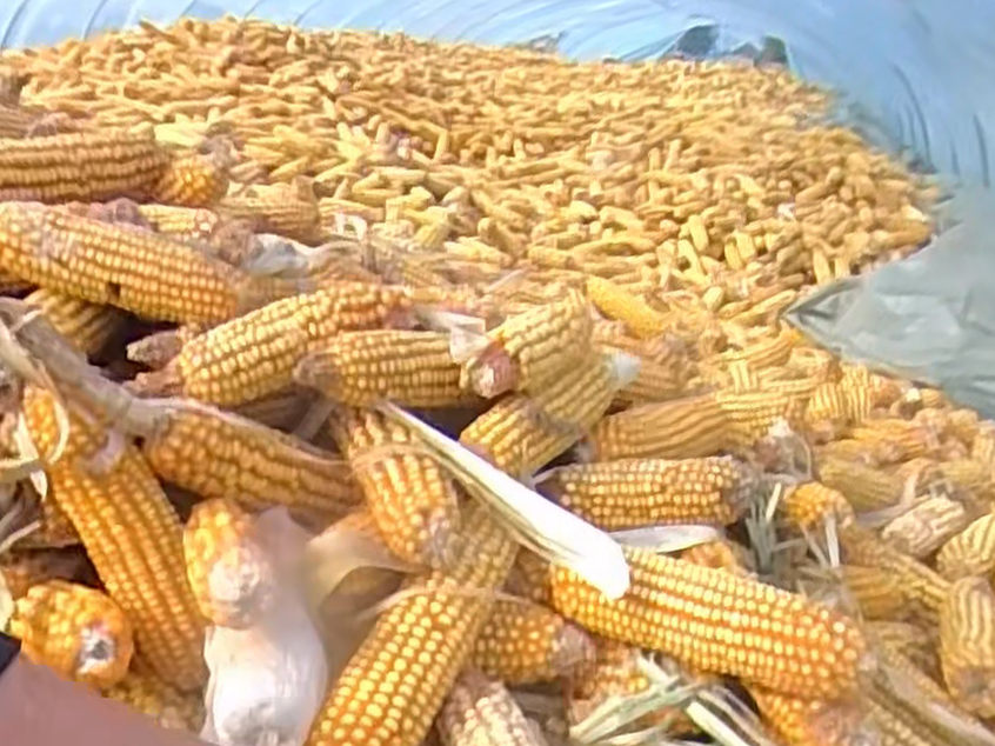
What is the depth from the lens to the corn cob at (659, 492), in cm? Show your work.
Opposite edges: (536, 488), (755, 481)
Real size across the line of sight ≈ 13.6 cm
Size in pixels = sqrt((755 - 536)^2 + (488 - 481)^2) = 219 px
Focal length ≈ 930 px
Distance from the camera = focal length * real size / size in pixels = 930 * 13.6 / 219 = 57.8 cm
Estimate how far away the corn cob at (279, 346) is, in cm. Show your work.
Opposite edges: (148, 395), (402, 287)
Real size across the line of sight ≈ 15.6 cm
Size in pixels = sqrt((402 - 148)^2 + (395 - 287)^2) = 276 px
Distance from the camera = focal length * real size / size in pixels = 930 * 15.6 / 276 = 52.6 cm
